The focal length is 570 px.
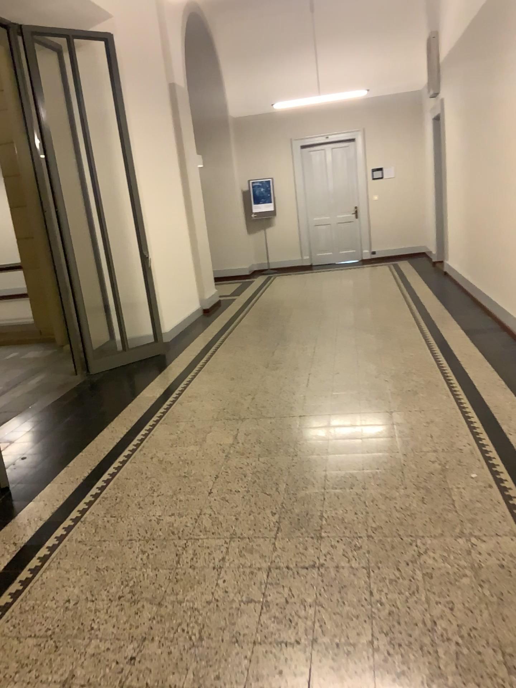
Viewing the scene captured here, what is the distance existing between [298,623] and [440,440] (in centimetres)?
160

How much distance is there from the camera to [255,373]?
189 inches

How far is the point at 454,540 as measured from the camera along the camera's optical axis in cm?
237

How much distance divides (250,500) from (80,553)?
2.71ft

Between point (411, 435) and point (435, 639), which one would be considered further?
point (411, 435)

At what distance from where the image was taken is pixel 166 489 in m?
3.08

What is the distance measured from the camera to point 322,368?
4777 millimetres

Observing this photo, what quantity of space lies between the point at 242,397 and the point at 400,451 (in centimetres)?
145

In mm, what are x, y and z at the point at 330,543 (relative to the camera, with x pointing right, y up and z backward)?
(314, -878, -2441)

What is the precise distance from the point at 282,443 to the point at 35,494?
144 centimetres

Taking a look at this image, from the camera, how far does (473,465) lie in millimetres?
2949

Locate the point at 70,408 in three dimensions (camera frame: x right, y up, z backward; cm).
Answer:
(-148, -57, -453)

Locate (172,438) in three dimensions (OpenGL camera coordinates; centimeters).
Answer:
(-55, -66, -374)

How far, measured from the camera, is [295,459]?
3.24 meters

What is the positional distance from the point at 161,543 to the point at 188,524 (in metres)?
0.17

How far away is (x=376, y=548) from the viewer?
237 centimetres

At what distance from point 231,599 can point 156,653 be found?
343mm

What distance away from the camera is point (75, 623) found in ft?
7.09

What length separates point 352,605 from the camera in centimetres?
207
